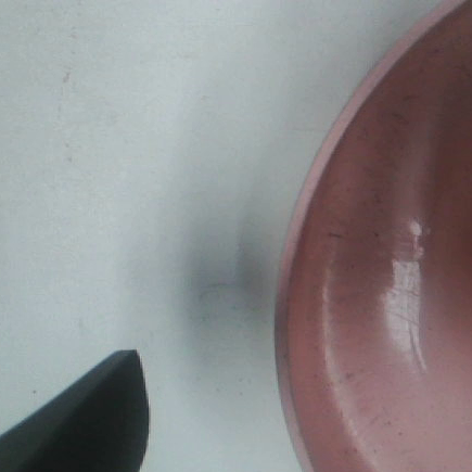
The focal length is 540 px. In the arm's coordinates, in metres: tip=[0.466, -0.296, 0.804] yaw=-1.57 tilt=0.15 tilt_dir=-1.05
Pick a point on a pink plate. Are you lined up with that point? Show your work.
Pink plate: pixel (393, 327)
Going straight down, the gripper lands at: (286, 313)
Error right in the picture ≈ 0.030 m
Error up in the picture ≈ -0.004 m
Picture right, in the arm's axes = (cos(yaw), sin(yaw)) = (cos(-1.57), sin(-1.57)) = (0.001, -1.000)
Picture up, in the arm's axes = (-sin(yaw), cos(yaw)) = (1.000, 0.001)
Move = error right × picture right + error up × picture up = 0.030 × (0.001, -1.000) + (-0.004) × (1.000, 0.001) = (-0.004, -0.030) m
Target = tip + move = (0.466, -0.296) + (-0.004, -0.030) = (0.462, -0.326) m
Distance to move = √((-0.004)² + (-0.030)²) = 0.030 m
Lined up (within 0.02 m)? 0.030 ≥ 0.02, so no
